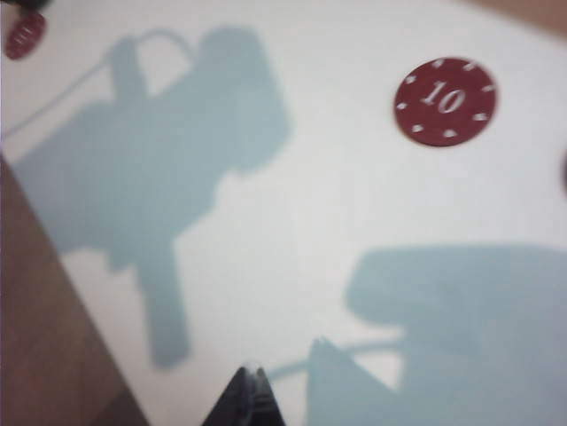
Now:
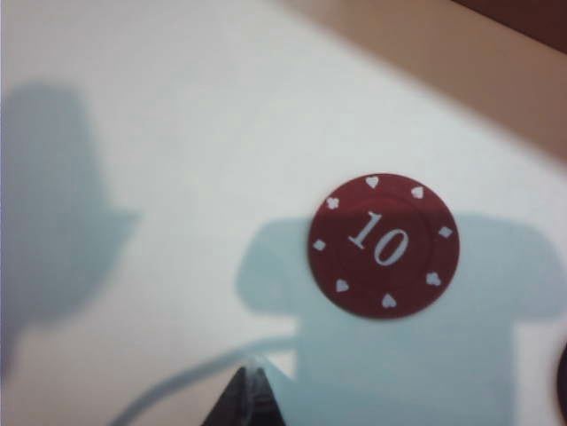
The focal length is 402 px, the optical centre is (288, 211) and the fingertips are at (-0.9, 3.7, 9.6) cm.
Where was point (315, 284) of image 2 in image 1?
[399, 130]
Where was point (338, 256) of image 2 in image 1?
[415, 111]
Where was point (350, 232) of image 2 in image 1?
[423, 95]
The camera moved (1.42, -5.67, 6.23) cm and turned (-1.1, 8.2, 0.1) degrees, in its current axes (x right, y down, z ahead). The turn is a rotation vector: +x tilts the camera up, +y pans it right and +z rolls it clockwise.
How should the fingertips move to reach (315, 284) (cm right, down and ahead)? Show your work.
Same point in image 1: (399, 130)
Lens distortion: small
Corrected for the turn = (399, 130) rotated by (1.1, -8.2, -0.1) degrees = (339, 124)
Parallax in y = 124 - 284 = -160 px
Pixels from centre = 124 - 211 = -87 px
Depth = (focal length * move down - pixels from centre * move ahead) / parallax = (402 * (-5.67) - (-87) * 6.23) / (-160) = (-2279.34 - (-542.01)) / (-160) = -1737.33 / (-160) = 10.9 cm
Right of the camera = (x - centre x) * depth / focal length = (315 - 288) * 10.9 / 402 = 0.7 cm
Down from the camera = (y - centre y) * depth / focal length = (284 - 211) * 10.9 / 402 = 2.0 cm
Offset = (right, down, depth) - fingertips = (0.7, 2.0, 10.9) - (-0.9, 3.7, 9.6) = (1.6, -1.7, 1.3) cm
Between the fingers? no
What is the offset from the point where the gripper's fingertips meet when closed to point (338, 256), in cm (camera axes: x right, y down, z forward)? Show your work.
Same point in image 1: (415, 111)
Lens distortion: small
Corrected for the turn = (415, 111) rotated by (1.1, -8.2, -0.1) degrees = (354, 106)
Parallax in y = 106 - 256 = -150 px
Pixels from centre = 106 - 211 = -105 px
Depth = (focal length * move down - pixels from centre * move ahead) / parallax = (402 * (-5.67) - (-105) * 6.23) / (-150) = (-2279.34 - (-654.15)) / (-150) = -1625.19 / (-150) = 10.8 cm
Right of the camera = (x - centre x) * depth / focal length = (338 - 288) * 10.8 / 402 = 1.3 cm
Down from the camera = (y - centre y) * depth / focal length = (256 - 211) * 10.8 / 402 = 1.2 cm
Offset = (right, down, depth) - fingertips = (1.3, 1.2, 10.8) - (-0.9, 3.7, 9.6) = (2.2, -2.5, 1.2) cm
Between the fingers? no
